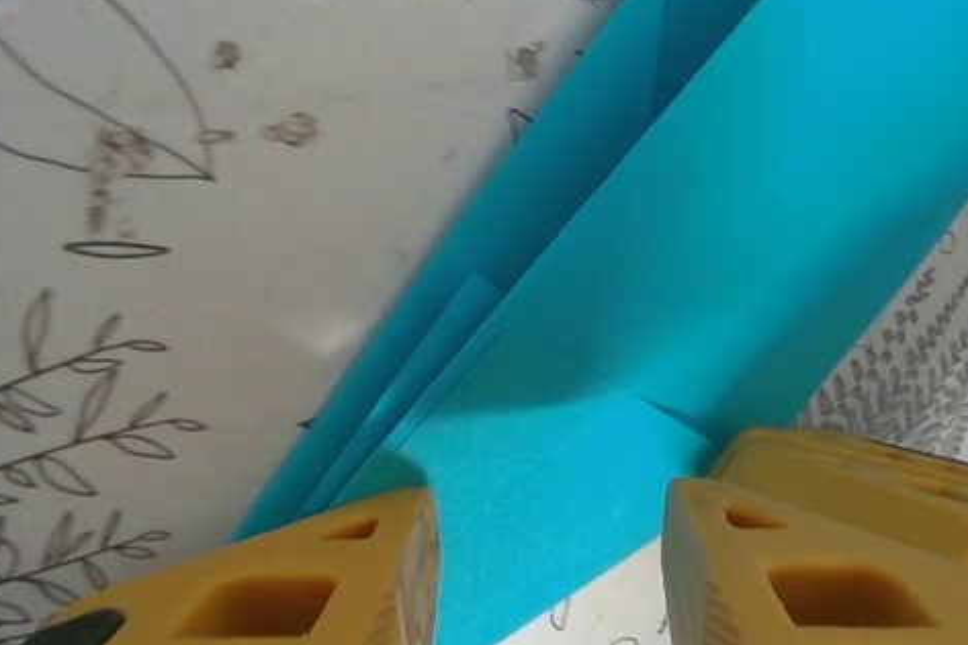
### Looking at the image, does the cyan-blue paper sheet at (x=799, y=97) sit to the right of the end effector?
Yes.

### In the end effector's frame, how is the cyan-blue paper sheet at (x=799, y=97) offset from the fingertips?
Right: 3.4 cm, then up: 3.9 cm, then forward: 3.9 cm.

